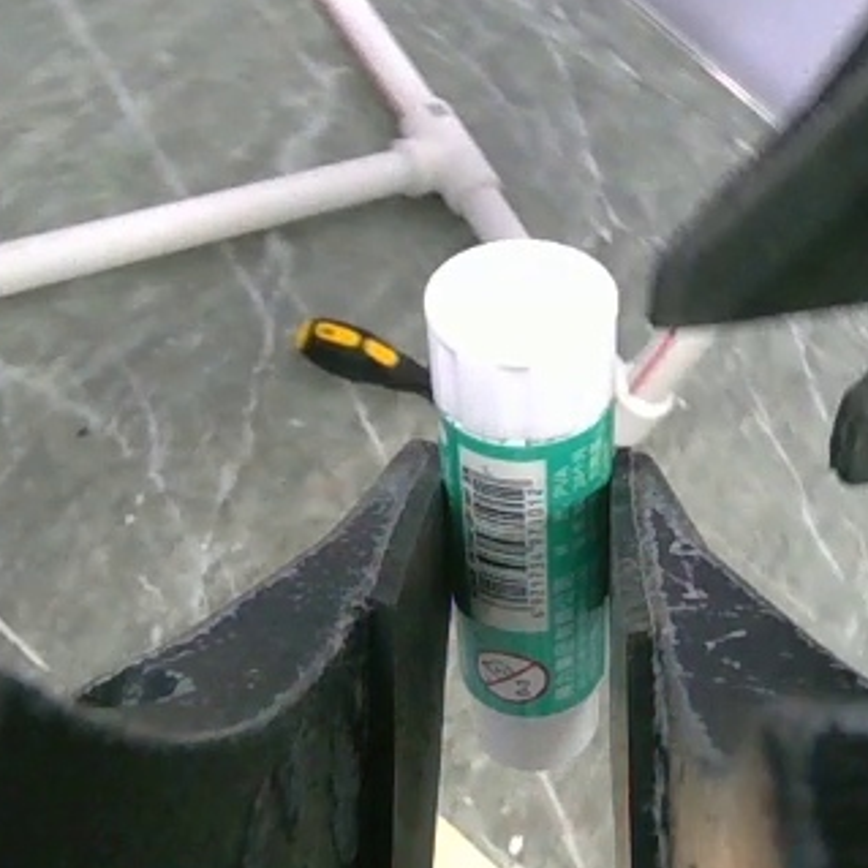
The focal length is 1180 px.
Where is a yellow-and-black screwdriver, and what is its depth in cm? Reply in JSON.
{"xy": [338, 344], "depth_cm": 59.9}
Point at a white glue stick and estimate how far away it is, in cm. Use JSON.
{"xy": [521, 303], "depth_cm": 11.4}
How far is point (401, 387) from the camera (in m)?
0.62
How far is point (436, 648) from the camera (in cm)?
8.4
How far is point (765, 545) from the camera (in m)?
0.66
